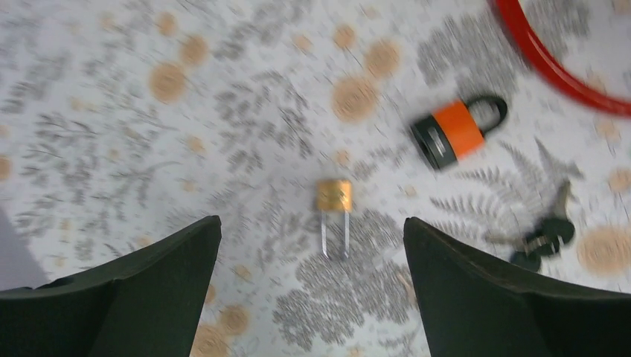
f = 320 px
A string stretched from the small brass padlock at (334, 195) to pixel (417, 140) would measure 8.4 cm.
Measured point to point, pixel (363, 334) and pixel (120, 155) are 29.5 cm apart.
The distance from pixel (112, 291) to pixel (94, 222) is 32.4 cm.
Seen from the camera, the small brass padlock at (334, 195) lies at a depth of 27.8 cm.
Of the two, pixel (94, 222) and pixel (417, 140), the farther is pixel (94, 222).
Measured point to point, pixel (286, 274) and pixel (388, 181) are 12.8 cm apart.
